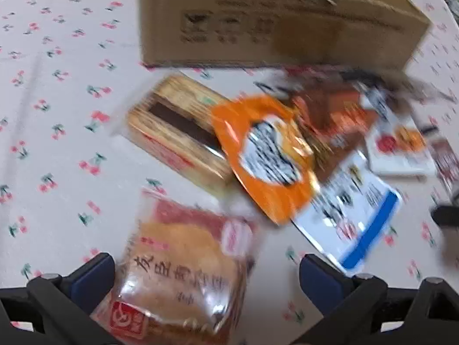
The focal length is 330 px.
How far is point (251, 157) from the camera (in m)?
0.18
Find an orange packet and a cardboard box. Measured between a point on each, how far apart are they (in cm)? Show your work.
Orange packet: pixel (270, 158), depth ≈ 18.8 cm
Cardboard box: pixel (246, 18), depth ≈ 20.8 cm
Offset in the image plane ≈ 10.1 cm
Depth offset = 20.8 − 18.8 = 2.0 cm
Straight-line distance = √(offset in the image plane² + depth offset²) = √(10.1² + 2.0²) = 10.3 cm
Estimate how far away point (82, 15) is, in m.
0.27
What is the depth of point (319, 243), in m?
0.18
